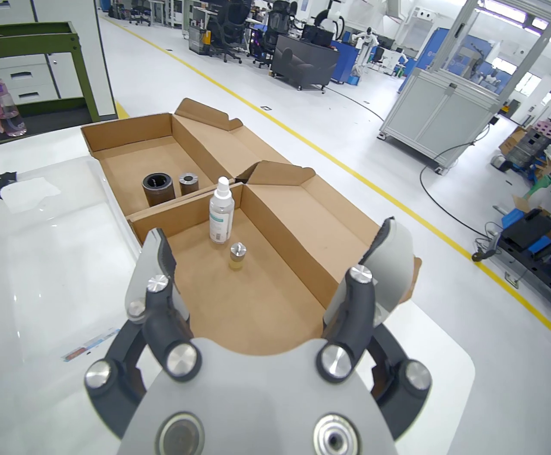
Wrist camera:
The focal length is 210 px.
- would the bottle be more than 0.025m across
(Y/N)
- Y
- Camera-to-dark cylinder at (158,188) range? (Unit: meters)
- 0.363m
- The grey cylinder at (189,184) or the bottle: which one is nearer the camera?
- the bottle
